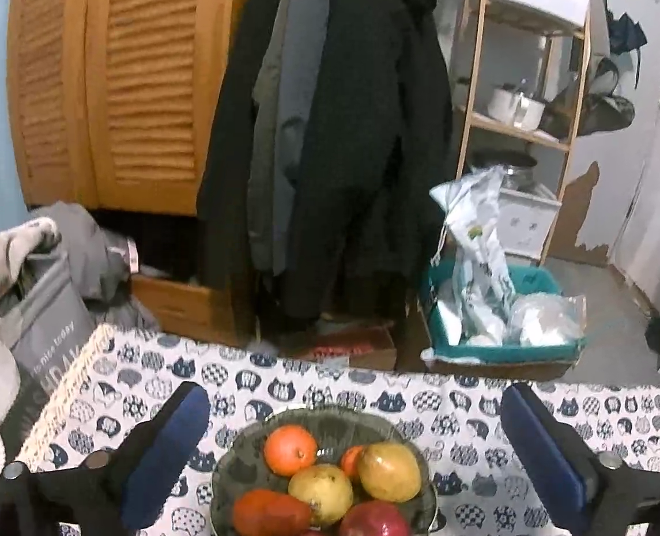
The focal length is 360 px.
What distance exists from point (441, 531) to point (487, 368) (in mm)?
380

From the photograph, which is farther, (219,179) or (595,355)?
(595,355)

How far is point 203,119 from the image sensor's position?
63.0 centimetres

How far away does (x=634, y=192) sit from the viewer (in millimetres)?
1370

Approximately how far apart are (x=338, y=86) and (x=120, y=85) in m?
0.494

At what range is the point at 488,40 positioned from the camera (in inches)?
32.61

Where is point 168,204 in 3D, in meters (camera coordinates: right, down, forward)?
(-0.373, -0.148, 0.746)

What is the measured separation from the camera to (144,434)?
0.078 meters

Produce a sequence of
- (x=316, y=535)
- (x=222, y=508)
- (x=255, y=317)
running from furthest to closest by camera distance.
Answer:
(x=255, y=317) → (x=222, y=508) → (x=316, y=535)

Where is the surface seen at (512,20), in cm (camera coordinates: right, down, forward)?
(48.7, -69.5, 70.3)

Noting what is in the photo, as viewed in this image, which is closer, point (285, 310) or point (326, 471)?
point (326, 471)

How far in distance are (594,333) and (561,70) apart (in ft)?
3.396

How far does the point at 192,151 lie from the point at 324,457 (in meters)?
0.619

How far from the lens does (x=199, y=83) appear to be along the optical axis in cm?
59.1

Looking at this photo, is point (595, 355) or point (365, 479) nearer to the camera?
point (365, 479)

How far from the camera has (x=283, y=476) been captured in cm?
35.0

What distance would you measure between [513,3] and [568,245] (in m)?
1.491

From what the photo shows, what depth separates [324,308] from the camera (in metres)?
0.692

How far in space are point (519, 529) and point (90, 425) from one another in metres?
0.575

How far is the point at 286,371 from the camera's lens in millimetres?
489

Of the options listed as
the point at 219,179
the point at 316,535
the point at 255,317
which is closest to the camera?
the point at 316,535

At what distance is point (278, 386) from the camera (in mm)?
472

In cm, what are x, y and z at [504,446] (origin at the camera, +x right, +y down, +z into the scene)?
(23.8, 24.5, 39.9)
